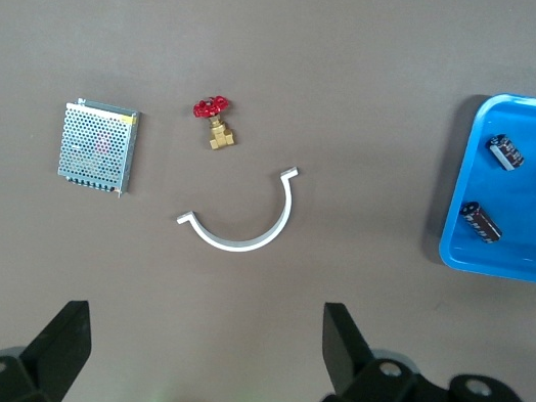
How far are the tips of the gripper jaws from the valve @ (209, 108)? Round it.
42 centimeters
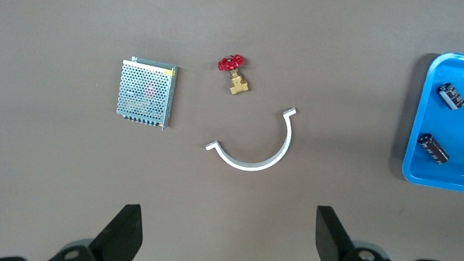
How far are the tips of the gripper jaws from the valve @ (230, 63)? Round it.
42 centimeters
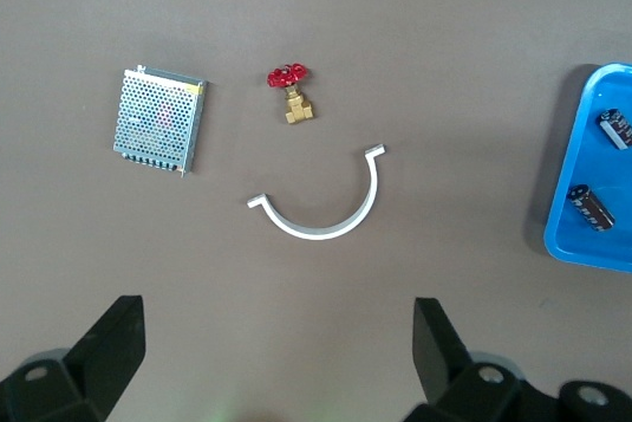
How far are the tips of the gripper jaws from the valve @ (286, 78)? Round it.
44 centimeters
